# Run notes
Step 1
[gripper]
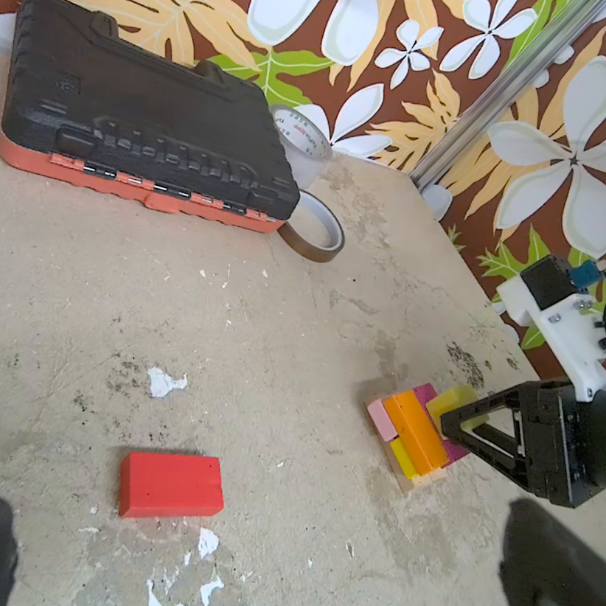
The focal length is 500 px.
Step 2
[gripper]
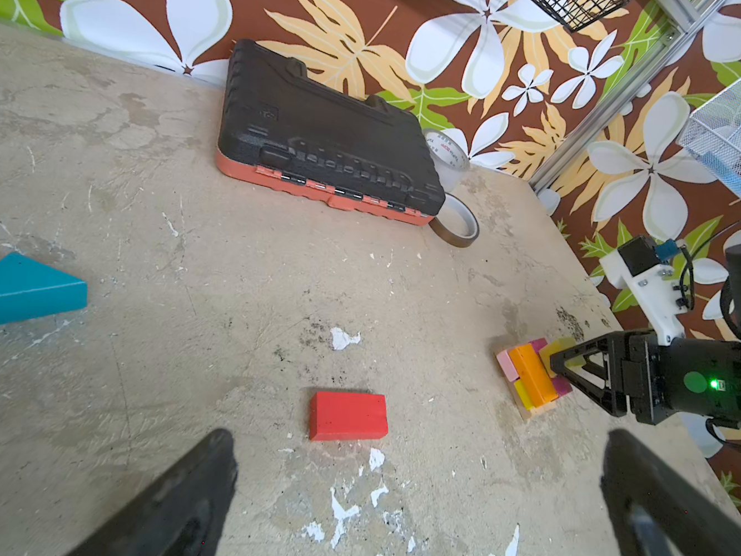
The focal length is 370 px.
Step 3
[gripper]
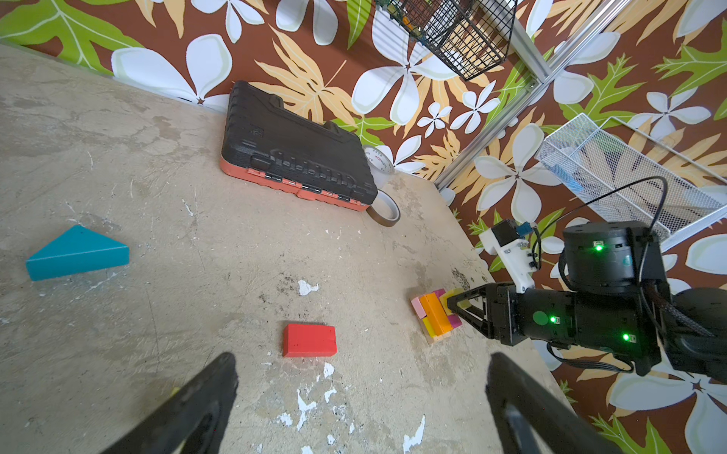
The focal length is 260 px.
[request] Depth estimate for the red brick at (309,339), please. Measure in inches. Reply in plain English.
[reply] Roughly 11.4 in.
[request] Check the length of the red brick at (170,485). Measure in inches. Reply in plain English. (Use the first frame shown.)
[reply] around 2.4 in
